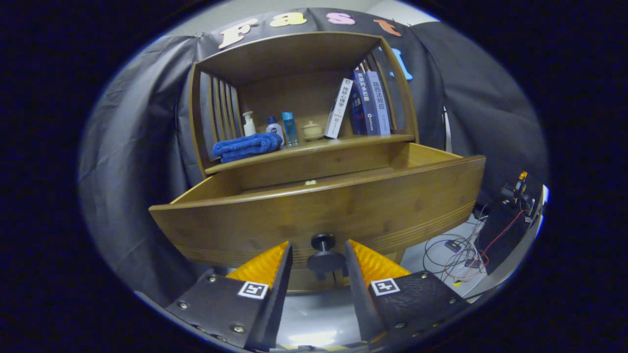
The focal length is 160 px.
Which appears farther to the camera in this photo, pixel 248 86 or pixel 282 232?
pixel 248 86

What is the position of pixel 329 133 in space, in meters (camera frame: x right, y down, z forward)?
(0.038, -0.185, 0.496)

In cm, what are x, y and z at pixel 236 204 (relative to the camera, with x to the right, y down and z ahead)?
(-7.4, 2.2, 13.3)

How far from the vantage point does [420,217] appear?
14.9cm

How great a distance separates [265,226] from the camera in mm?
142

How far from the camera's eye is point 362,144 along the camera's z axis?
0.336 m

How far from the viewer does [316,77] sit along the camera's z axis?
561 millimetres

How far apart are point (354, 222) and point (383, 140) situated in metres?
0.277

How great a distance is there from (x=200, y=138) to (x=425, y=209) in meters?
0.472

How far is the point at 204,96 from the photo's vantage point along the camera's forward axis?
1.806ft

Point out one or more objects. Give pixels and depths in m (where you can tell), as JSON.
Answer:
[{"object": "blue cap", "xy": [272, 120], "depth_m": 0.566}, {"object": "dark blue books", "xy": [370, 103], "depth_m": 0.428}, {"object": "round black drawer knob", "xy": [324, 252]}, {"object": "brown wooden cabinet", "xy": [300, 54]}, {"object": "wide brown wooden drawer", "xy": [324, 211], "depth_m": 0.138}]

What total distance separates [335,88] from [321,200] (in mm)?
672

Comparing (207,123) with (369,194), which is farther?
(207,123)

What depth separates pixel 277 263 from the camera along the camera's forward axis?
0.332 ft

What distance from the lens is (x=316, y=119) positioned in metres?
0.638

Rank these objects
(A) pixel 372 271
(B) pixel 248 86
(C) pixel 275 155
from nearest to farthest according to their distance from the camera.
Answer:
(A) pixel 372 271 < (C) pixel 275 155 < (B) pixel 248 86

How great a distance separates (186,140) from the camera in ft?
1.867

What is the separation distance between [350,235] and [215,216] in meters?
0.140
